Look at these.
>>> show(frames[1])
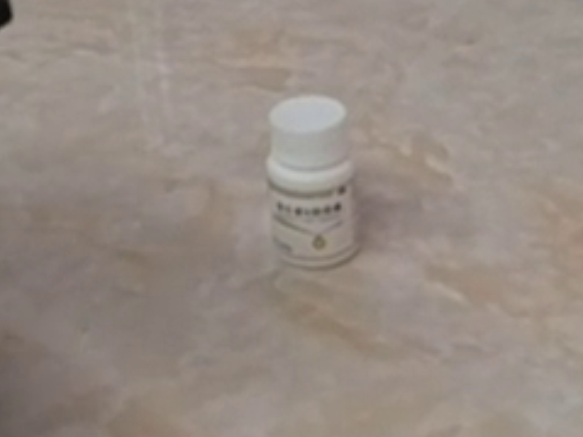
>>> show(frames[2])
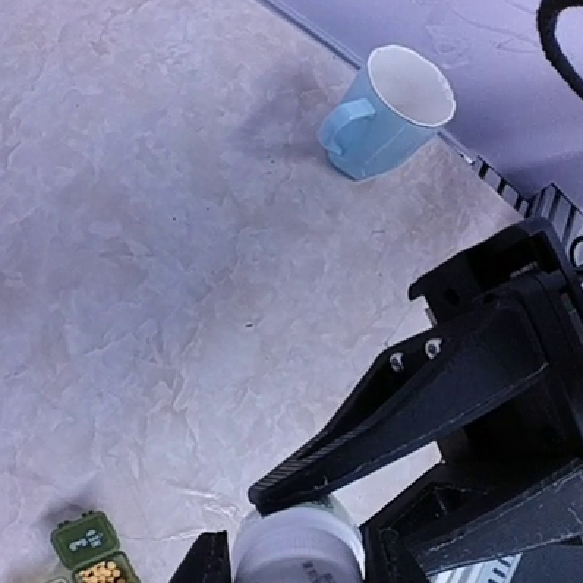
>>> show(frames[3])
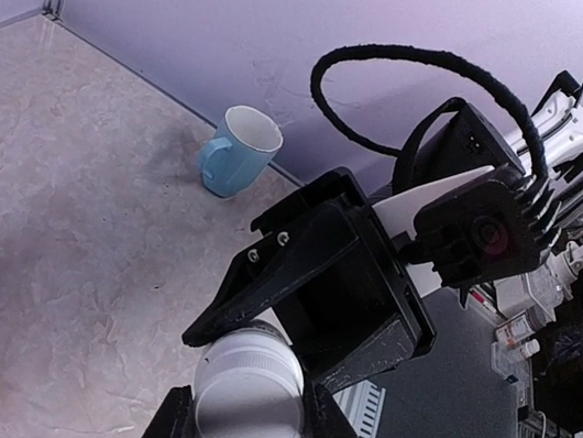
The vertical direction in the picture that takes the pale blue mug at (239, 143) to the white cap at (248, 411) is down.
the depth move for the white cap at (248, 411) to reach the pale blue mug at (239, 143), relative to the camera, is farther
